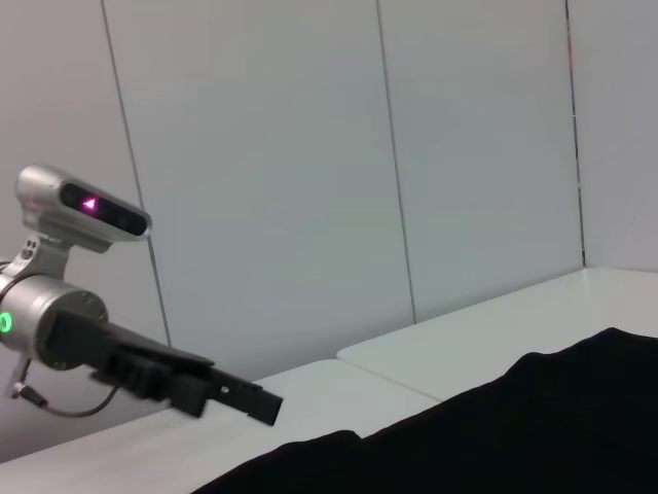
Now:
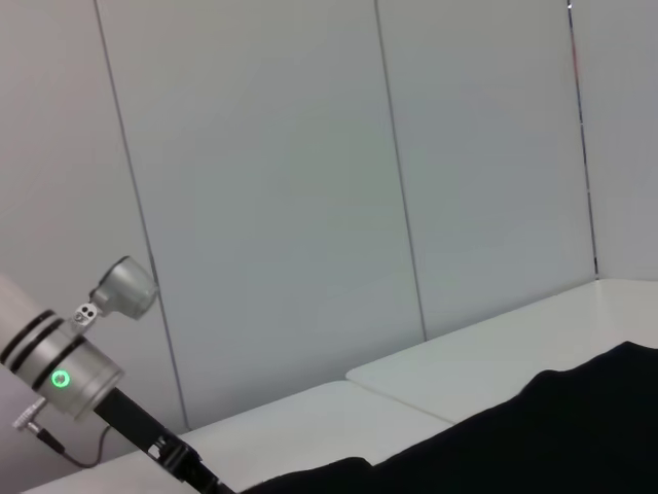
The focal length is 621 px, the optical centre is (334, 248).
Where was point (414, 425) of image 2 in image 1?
[403, 402]
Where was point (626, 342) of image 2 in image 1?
[611, 328]
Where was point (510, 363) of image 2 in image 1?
[497, 346]
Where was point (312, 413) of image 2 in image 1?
[303, 389]
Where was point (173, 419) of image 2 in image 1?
hidden
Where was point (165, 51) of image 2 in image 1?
[166, 29]
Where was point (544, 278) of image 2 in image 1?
[533, 266]
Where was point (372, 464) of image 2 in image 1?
[361, 437]
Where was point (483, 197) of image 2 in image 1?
[476, 184]
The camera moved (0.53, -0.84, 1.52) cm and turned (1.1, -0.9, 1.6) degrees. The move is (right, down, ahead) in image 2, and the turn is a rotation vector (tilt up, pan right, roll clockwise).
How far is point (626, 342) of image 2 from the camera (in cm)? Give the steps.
Match in image 1: (611, 328)
Lens distortion: small
Without the rotation = (611, 328) rotated by (-1.1, 0.9, -1.6) degrees = (626, 333)
Parallax in y = 333 - 342 = -9 px, too small to triangulate
Estimated depth: about 80.8 cm
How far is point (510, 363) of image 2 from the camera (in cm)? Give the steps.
Match in image 1: (497, 346)
Lens distortion: small
Without the rotation = (497, 346) rotated by (-1.1, 0.9, -1.6) degrees = (511, 354)
Parallax in y = 354 - 363 = -9 px, too small to triangulate
Estimated depth: about 82.5 cm
